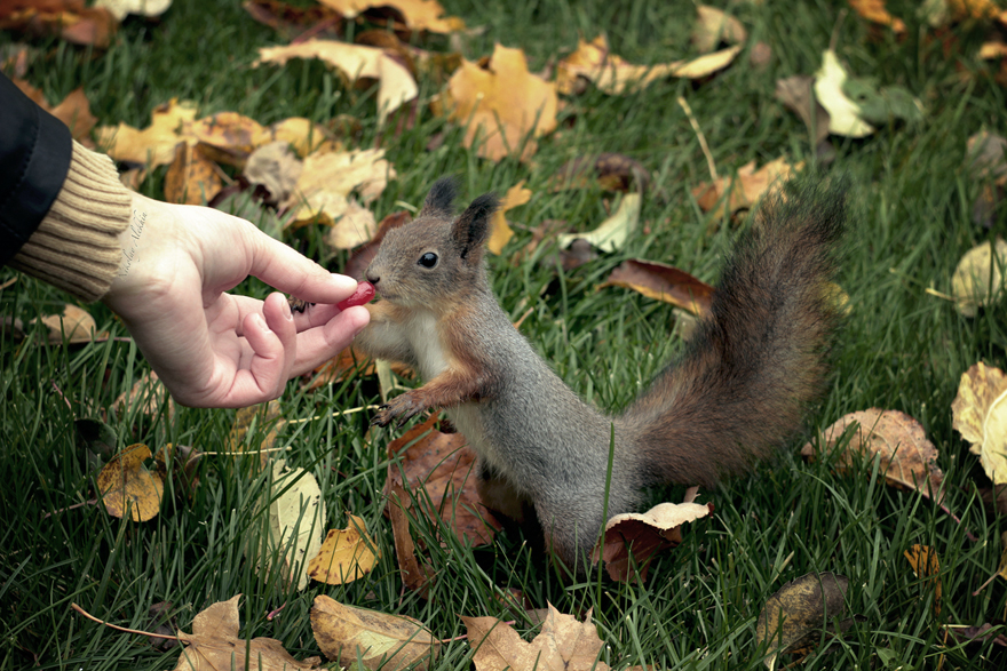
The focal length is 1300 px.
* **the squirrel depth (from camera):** 69.8 centimetres
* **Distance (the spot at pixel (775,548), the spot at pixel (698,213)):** 30.7 centimetres
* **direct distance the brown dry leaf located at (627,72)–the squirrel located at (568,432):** 44.4 centimetres
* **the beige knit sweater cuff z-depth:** 57.1 centimetres
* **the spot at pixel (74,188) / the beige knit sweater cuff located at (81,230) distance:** 1.9 centimetres
